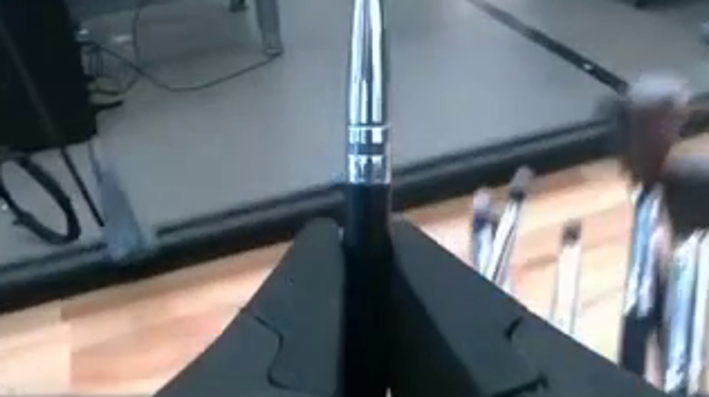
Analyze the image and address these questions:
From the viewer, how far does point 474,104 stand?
2.327 meters

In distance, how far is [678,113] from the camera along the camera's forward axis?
225mm

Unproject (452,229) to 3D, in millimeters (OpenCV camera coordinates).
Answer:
(50, 16, 390)

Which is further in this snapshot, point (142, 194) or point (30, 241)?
point (142, 194)

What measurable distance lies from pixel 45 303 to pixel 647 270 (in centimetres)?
27.1

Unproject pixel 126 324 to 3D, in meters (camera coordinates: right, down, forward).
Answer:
(-0.107, 0.059, 0.340)

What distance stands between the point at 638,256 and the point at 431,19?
2822 mm

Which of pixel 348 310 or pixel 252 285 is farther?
pixel 252 285

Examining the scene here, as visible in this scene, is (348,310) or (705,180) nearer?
(348,310)

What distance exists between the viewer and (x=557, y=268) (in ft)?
1.181

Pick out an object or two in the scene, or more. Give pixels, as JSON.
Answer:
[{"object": "brush", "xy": [362, 61]}]

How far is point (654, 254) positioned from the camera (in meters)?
0.234

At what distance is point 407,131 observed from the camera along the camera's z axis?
2210 mm

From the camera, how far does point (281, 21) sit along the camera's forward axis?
299.4cm

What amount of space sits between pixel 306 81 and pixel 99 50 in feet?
2.773

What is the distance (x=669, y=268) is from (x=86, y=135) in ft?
7.243

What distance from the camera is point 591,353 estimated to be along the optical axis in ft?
0.230

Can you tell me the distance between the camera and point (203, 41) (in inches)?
111.78
